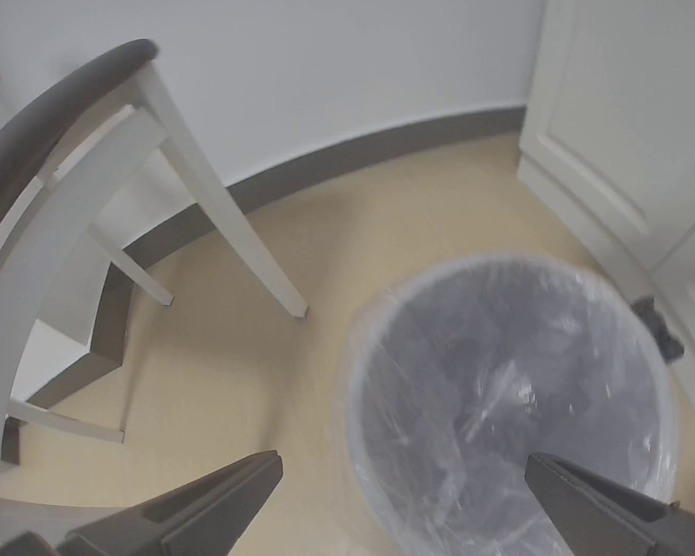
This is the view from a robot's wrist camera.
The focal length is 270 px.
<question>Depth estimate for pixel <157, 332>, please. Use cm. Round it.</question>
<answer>Around 58 cm.</answer>
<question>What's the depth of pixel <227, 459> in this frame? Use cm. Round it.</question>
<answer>Around 38 cm.</answer>
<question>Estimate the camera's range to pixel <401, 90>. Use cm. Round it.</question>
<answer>Around 59 cm.</answer>
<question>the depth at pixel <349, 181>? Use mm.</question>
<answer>Around 705 mm.</answer>
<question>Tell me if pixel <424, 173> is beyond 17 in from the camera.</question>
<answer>Yes.</answer>
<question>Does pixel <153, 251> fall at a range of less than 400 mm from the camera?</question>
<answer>No.</answer>
